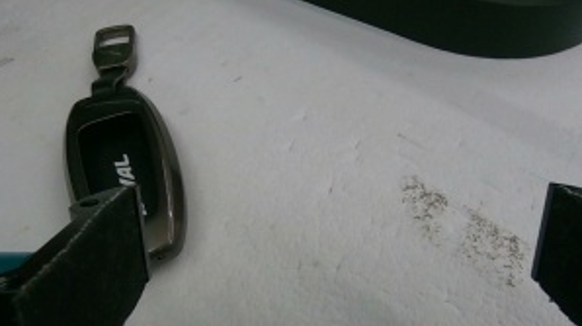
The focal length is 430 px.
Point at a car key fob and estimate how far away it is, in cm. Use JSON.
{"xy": [120, 153], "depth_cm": 17.0}
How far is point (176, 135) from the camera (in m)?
0.188
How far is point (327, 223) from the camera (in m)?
0.159
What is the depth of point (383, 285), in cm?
14.3
